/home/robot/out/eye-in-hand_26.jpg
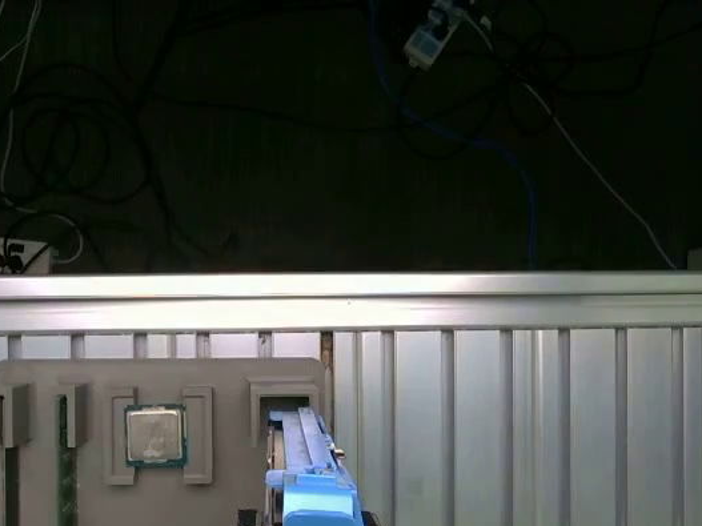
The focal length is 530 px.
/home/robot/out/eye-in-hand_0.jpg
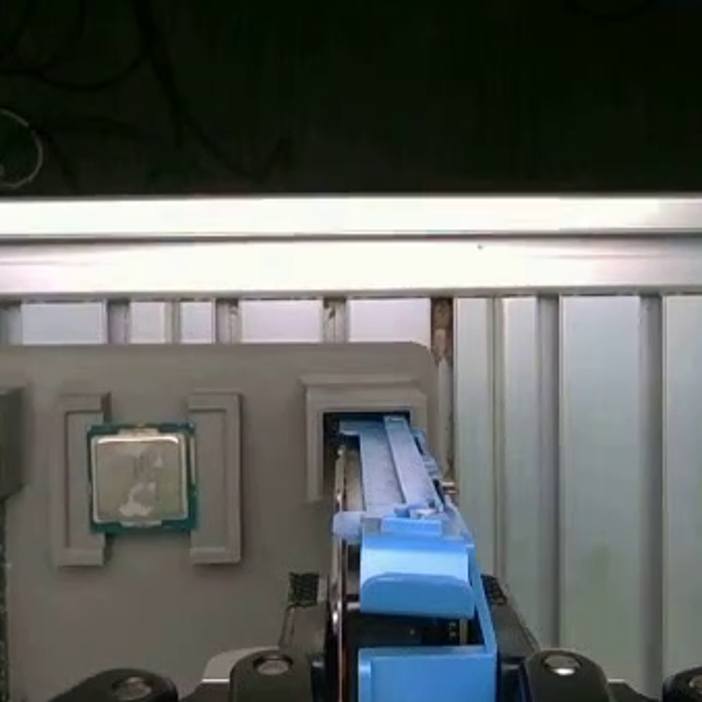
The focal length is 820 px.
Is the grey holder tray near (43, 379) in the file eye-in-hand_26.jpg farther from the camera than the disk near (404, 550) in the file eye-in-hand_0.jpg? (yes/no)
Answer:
yes
